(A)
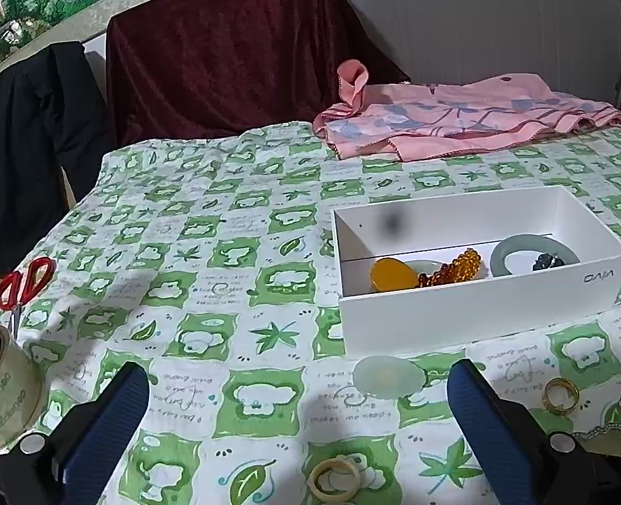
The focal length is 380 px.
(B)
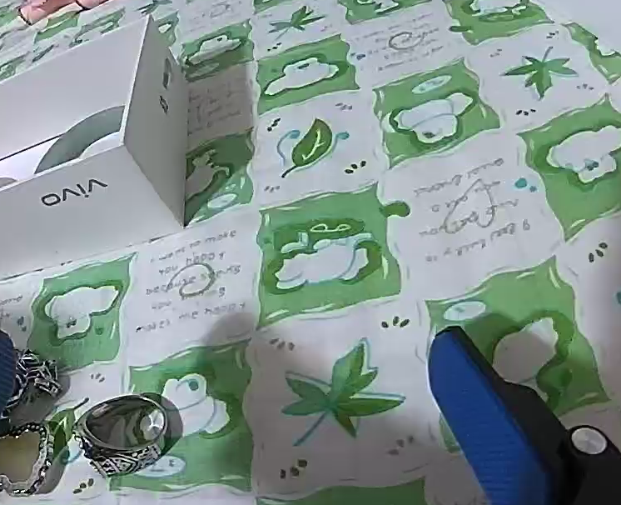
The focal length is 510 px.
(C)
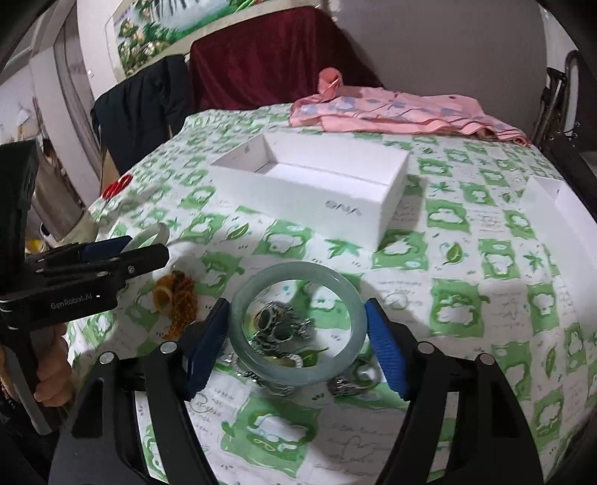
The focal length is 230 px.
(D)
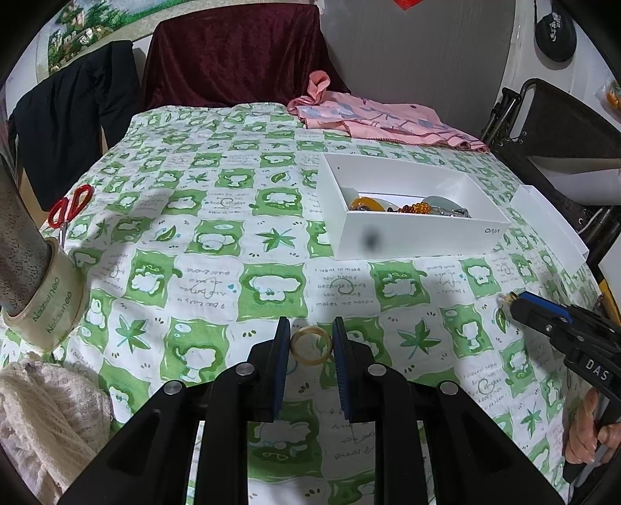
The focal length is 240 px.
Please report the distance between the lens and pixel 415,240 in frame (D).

approx. 176 millimeters

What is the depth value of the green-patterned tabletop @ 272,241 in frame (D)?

approx. 185 millimeters

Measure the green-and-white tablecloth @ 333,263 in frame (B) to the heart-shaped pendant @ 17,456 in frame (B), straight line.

approx. 121 millimeters

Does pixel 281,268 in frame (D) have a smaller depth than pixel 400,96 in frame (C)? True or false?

true

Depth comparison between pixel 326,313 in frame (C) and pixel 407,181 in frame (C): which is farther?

pixel 407,181 in frame (C)

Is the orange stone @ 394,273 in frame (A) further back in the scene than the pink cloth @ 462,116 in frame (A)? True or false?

false

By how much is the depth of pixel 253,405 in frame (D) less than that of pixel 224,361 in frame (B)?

83 millimeters

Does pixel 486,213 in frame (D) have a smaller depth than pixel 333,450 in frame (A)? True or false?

false

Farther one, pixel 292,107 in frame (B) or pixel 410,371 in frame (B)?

pixel 292,107 in frame (B)

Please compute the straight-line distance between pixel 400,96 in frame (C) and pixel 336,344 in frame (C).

approx. 683 millimeters

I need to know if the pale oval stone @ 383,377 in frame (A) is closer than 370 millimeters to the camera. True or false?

true

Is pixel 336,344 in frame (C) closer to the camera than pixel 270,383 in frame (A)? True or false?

true

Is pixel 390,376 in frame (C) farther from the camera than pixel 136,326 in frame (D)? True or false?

false

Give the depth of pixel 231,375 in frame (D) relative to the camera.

approx. 74 millimeters

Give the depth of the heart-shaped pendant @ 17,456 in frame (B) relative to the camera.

approx. 139 millimeters

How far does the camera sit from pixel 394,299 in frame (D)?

approx. 162 millimeters

